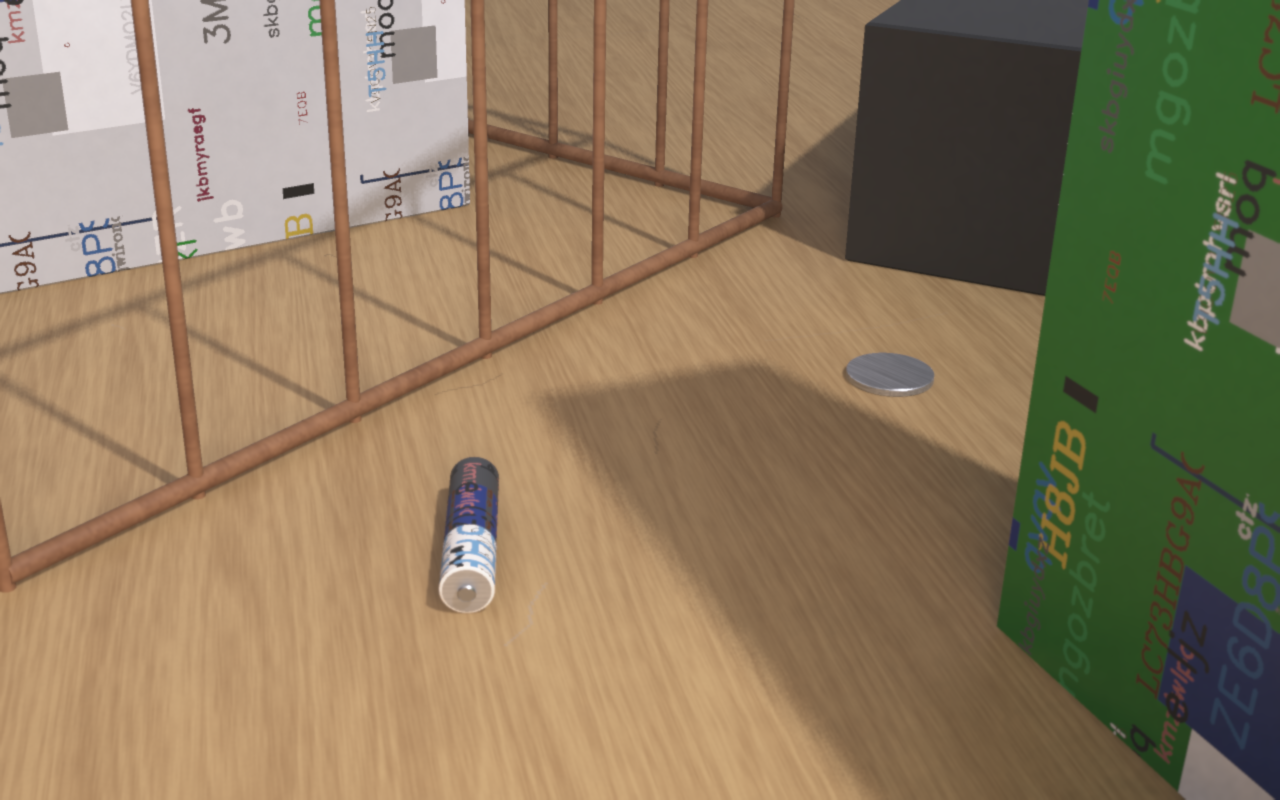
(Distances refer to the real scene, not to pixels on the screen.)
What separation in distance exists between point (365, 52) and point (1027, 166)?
0.194 metres

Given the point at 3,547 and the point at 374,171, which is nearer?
the point at 3,547

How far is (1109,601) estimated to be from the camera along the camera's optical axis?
26.8 cm

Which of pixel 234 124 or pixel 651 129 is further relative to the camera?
pixel 651 129

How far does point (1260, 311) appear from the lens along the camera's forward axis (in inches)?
8.89

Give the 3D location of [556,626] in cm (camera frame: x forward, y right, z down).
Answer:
(30.0, -1.6, 4.3)

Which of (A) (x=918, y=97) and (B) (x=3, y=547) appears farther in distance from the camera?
(A) (x=918, y=97)

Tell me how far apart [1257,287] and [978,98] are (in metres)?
0.221

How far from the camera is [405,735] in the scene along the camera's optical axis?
0.270 metres

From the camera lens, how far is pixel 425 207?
49.9cm

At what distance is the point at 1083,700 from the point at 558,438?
0.138 metres

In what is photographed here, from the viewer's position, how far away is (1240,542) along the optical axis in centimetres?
23.7

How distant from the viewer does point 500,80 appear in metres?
0.644

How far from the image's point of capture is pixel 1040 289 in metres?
0.450

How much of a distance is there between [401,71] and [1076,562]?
0.280 metres

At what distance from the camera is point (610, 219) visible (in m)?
0.500

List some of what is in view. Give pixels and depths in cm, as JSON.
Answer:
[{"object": "battery", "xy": [470, 536], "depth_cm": 30.8}]

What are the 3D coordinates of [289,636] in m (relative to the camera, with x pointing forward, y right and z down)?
(0.295, -0.065, 0.044)
